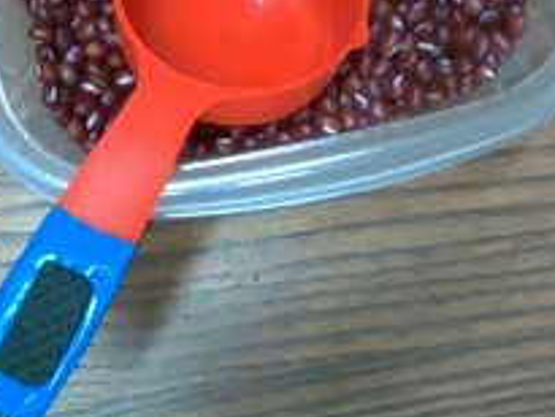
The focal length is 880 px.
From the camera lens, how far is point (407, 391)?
276mm

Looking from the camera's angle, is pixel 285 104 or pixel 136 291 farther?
pixel 136 291

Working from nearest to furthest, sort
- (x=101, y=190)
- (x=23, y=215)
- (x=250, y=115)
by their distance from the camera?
(x=101, y=190) < (x=250, y=115) < (x=23, y=215)

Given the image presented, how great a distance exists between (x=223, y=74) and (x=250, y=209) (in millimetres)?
41

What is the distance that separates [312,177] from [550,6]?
0.074 metres

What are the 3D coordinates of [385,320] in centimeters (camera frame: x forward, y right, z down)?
(27.7, 3.2, 3.4)

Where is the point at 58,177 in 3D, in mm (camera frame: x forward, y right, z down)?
(200, -51, -7)

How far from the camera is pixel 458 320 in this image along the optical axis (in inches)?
10.91

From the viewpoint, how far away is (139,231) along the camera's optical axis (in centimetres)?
19.3

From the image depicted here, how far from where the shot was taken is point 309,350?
0.276 meters

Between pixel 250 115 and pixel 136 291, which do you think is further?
pixel 136 291

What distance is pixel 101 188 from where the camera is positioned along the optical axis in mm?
193

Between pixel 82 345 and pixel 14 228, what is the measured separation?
0.102 metres

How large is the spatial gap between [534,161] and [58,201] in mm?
153

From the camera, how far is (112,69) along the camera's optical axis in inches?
9.25

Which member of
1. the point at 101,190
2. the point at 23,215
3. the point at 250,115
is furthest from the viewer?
the point at 23,215

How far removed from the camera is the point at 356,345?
27.6cm

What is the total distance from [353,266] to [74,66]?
105mm

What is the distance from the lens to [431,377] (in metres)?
0.277

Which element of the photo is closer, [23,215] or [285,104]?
[285,104]

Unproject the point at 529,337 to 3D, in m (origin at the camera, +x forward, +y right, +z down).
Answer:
(0.277, 0.075, 0.039)

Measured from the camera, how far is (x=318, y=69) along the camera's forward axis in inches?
8.63

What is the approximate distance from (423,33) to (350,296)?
0.270 ft
